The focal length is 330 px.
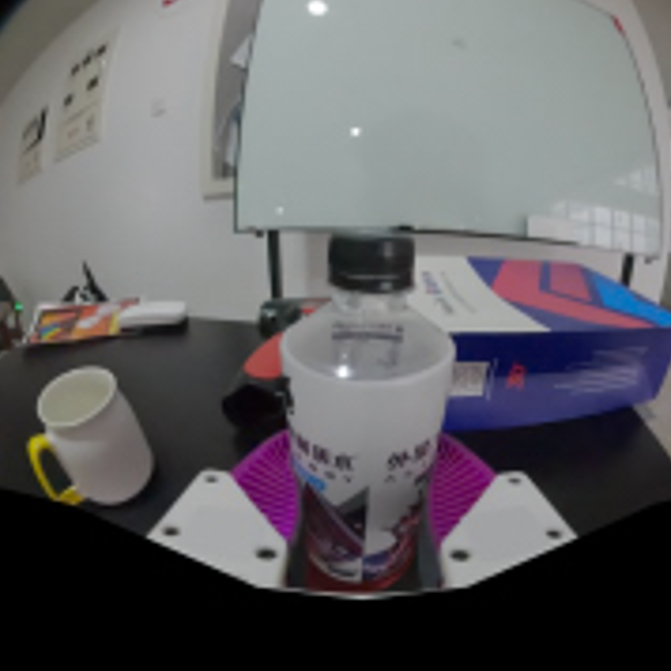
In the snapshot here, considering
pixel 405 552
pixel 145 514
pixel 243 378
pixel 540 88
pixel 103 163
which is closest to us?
pixel 405 552

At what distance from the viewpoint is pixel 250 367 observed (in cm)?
30.6

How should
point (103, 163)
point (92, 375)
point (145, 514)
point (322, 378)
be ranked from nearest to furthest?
point (322, 378) → point (145, 514) → point (92, 375) → point (103, 163)

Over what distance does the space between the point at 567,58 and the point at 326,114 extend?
72.1 cm

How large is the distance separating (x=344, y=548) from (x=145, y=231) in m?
1.563

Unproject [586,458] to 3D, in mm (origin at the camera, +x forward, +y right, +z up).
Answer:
(223, 228, -124)

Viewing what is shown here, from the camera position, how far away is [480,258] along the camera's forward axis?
0.499 meters

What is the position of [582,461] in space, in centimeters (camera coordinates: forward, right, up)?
(22.0, 22.0, -12.5)

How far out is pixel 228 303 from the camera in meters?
1.365

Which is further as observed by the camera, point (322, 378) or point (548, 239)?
point (548, 239)

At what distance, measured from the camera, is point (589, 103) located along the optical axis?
1.639ft

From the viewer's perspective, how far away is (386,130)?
2.100 feet

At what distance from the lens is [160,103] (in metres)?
1.020

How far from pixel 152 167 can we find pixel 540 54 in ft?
4.996

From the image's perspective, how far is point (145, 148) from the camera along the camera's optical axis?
1.117 m

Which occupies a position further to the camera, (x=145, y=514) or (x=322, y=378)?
(x=145, y=514)

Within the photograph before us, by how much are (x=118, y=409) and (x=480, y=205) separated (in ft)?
2.500

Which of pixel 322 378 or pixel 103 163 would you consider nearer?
pixel 322 378

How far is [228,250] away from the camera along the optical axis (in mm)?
1266

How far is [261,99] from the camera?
2.139ft

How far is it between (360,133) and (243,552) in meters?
0.782

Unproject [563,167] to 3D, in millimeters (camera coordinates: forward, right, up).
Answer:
(588, 561, 403)

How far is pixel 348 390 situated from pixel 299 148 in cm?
74.9
